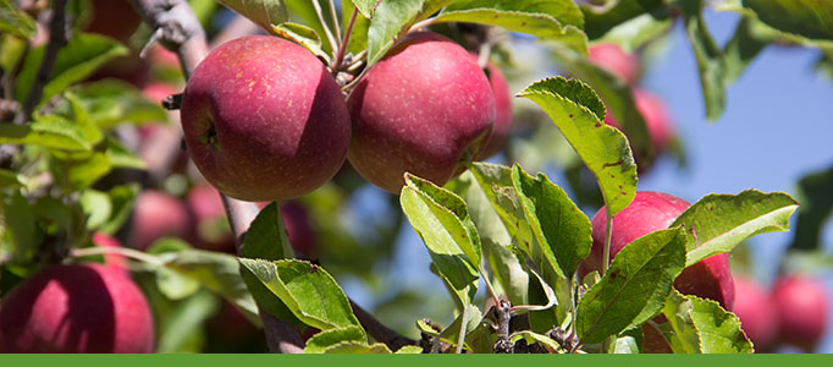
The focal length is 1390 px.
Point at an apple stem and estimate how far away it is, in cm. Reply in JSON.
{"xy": [345, 42], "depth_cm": 65.5}
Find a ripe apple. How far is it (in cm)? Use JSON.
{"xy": [264, 120], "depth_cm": 60.4}
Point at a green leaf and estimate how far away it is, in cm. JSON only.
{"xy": [589, 136], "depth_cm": 56.9}
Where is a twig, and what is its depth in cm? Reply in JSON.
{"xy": [380, 329], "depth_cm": 65.7}
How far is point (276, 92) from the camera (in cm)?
60.8
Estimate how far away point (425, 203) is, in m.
0.57
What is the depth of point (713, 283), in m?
0.63
